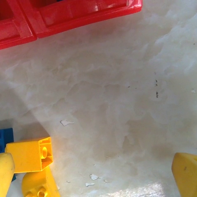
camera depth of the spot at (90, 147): 19.1 centimetres
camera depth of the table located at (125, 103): 19.2 centimetres
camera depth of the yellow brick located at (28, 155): 16.5 centimetres
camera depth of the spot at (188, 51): 19.1 centimetres
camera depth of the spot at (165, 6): 19.9 centimetres
